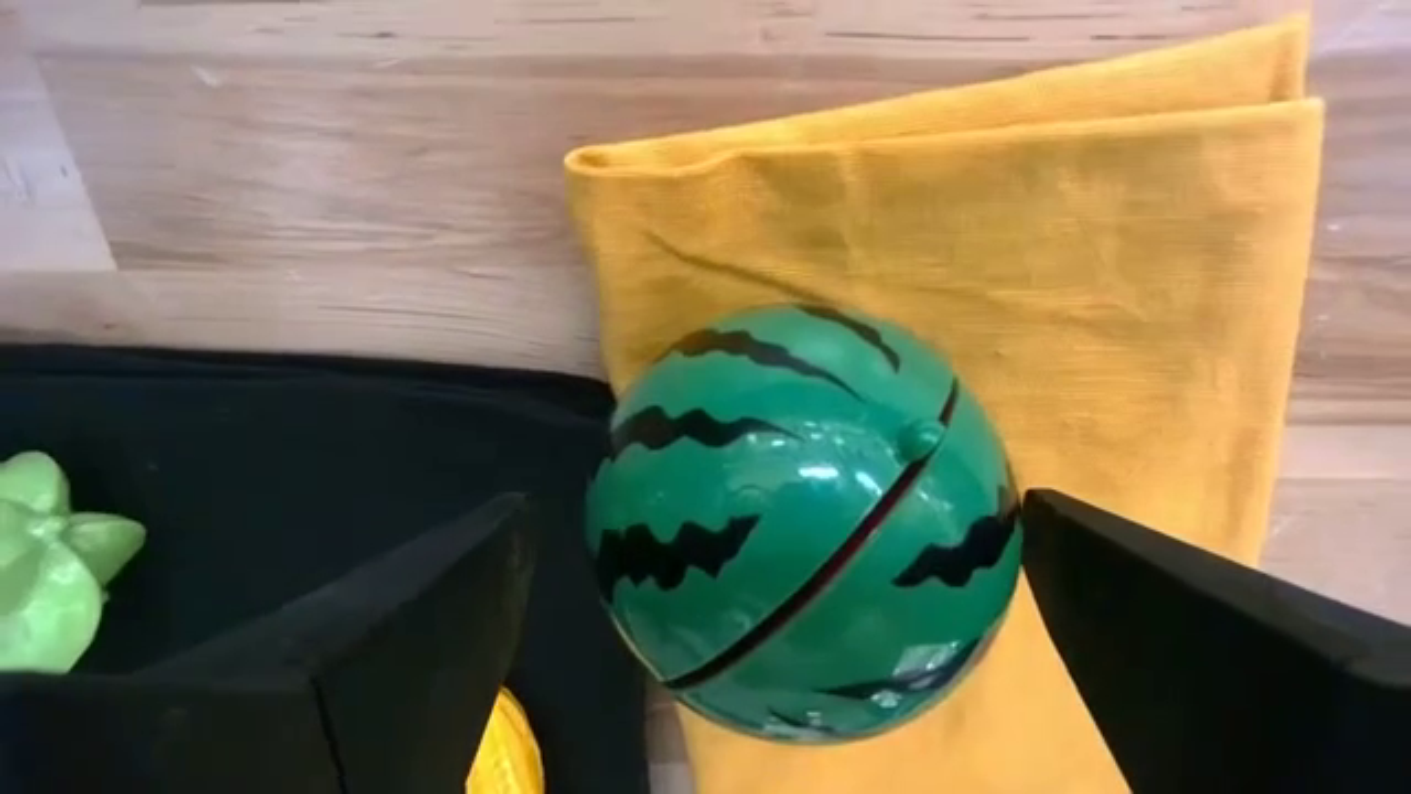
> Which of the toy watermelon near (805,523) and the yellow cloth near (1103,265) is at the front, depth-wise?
The toy watermelon is nearer.
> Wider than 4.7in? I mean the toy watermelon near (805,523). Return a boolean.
false
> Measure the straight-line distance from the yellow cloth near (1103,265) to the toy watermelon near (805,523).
Close to 75mm.
